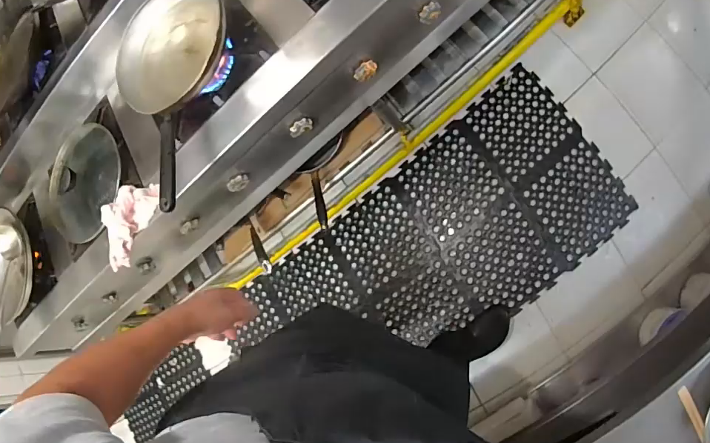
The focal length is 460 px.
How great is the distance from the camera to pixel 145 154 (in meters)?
0.962

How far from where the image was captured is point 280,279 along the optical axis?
1621 millimetres

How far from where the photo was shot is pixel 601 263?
1.229 meters

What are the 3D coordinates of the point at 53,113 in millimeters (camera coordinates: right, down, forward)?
(-842, -304, 1056)

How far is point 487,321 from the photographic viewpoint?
1.324 meters

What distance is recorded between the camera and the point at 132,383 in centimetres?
41.4

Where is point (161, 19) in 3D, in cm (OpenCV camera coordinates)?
(-38.0, -41.5, 80.3)

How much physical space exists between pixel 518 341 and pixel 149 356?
45.40 inches

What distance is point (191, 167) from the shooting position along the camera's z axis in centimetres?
84.0

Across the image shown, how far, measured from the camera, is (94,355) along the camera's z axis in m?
0.375

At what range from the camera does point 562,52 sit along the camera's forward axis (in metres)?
1.297

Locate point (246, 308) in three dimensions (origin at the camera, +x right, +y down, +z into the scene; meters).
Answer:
(-0.166, 0.138, 0.695)

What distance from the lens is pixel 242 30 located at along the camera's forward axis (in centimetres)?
82.3

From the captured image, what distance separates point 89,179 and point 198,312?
1.972 feet

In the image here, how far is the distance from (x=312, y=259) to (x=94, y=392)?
1.223 m
